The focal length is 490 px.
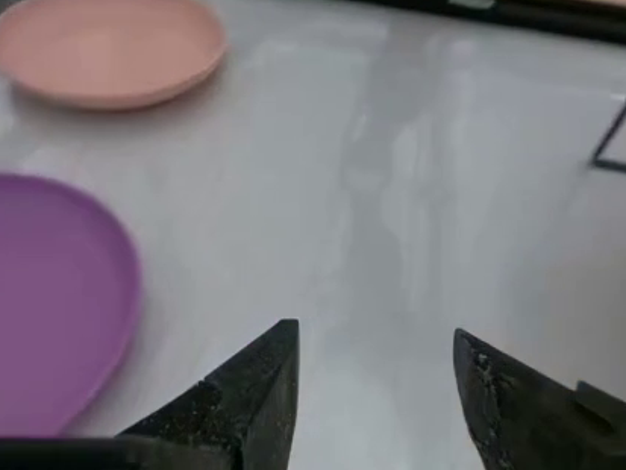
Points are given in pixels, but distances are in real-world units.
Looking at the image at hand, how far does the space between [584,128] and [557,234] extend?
14.2cm

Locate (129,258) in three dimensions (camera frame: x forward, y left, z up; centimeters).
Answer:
(28.0, 10.4, -1.4)

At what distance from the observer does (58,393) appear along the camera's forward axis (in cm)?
25.1

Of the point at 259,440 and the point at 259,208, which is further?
the point at 259,208

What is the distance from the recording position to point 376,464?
24.2 cm

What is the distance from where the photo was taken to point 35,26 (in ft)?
1.455

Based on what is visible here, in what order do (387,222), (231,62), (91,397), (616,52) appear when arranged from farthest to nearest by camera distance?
(616,52) > (231,62) > (387,222) > (91,397)

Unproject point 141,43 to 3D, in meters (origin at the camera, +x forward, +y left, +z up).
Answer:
(0.465, 0.159, 0.178)

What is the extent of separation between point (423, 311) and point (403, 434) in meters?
0.079

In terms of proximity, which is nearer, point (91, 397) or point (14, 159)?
point (91, 397)

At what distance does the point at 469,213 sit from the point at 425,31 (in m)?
0.261

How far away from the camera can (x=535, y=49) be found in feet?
1.697

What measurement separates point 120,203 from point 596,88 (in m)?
0.448

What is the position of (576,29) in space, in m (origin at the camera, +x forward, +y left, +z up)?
(0.541, -0.292, 0.227)

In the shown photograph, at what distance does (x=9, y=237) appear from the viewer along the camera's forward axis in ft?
1.001

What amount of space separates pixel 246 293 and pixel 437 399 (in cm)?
12.8

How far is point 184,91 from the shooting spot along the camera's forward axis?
1.333ft

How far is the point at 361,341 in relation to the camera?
28.7cm

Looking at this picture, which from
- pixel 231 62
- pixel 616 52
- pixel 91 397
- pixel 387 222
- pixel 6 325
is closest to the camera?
pixel 91 397

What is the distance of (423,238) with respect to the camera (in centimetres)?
34.0

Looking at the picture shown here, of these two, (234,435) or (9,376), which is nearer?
(234,435)

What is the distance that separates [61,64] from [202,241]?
0.778 ft

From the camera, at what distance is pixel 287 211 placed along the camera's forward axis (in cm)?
34.9
